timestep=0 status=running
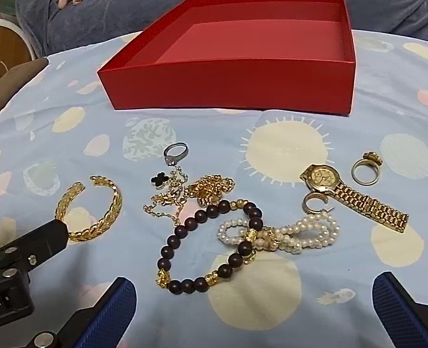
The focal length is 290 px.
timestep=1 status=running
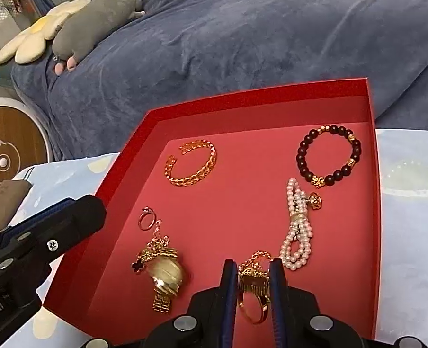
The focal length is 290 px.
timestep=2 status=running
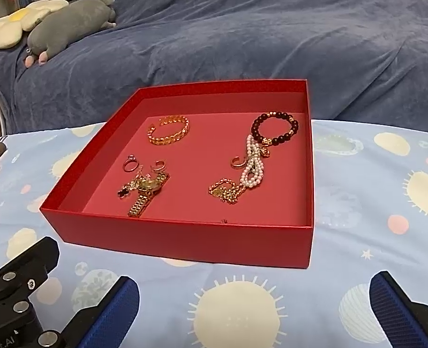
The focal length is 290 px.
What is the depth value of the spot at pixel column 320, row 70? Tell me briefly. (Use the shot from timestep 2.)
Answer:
Roughly 27in from the viewpoint.
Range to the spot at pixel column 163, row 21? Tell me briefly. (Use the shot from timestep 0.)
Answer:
Estimated at 14in.
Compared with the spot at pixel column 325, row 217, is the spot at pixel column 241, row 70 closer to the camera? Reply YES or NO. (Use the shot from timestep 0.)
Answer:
NO
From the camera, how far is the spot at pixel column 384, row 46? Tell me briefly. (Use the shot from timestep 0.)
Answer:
It's about 12in away.
